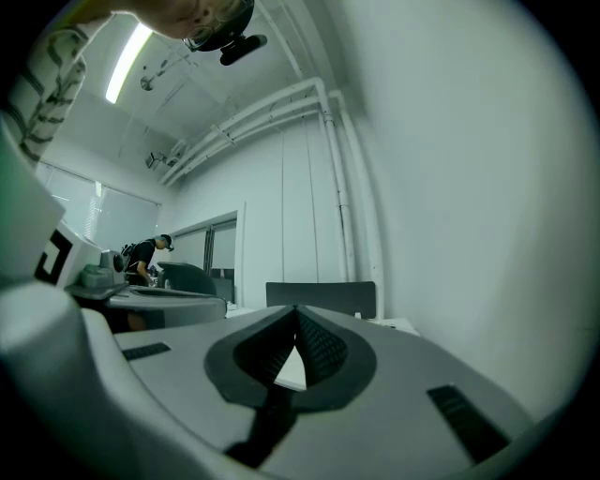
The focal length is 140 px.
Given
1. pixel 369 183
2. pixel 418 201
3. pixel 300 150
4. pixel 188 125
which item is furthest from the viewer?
pixel 188 125

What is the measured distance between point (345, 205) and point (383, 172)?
0.460 meters

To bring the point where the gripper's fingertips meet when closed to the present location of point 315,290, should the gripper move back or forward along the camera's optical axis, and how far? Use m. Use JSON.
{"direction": "forward", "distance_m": 0.823}

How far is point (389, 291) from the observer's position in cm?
85.6

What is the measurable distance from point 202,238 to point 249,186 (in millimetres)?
1201

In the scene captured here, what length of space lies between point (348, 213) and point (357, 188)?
0.248 m

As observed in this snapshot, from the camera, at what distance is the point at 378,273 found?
2.683 feet

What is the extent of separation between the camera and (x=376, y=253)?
0.852 m

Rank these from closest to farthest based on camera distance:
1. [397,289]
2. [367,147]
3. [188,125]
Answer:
[397,289] → [367,147] → [188,125]

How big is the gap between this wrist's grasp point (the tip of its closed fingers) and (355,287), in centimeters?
84.7

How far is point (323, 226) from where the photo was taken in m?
1.124

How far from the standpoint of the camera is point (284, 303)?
3.289 ft

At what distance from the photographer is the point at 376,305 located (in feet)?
2.521

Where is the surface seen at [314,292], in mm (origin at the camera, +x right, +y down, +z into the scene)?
(99, 373, 929)

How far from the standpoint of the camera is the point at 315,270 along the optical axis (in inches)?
42.68

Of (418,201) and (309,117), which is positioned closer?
(418,201)

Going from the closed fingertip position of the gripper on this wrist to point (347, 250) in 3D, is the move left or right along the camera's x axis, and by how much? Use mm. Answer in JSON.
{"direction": "right", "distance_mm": 333}

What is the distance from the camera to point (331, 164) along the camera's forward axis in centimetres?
113.4

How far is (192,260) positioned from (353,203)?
2.477 meters

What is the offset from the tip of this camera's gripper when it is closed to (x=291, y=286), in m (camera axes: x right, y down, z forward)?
(-0.058, 0.305, 0.896)

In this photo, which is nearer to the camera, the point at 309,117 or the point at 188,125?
the point at 309,117

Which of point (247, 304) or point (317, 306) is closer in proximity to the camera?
point (317, 306)

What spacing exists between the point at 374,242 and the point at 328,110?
1.477 metres

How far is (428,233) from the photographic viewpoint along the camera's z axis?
0.583 m

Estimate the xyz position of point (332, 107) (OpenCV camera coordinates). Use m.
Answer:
(0.392, -1.576, 1.345)

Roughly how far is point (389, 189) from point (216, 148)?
2287mm

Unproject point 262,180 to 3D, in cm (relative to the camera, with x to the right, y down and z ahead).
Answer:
(-42.3, -63.4, 149.5)
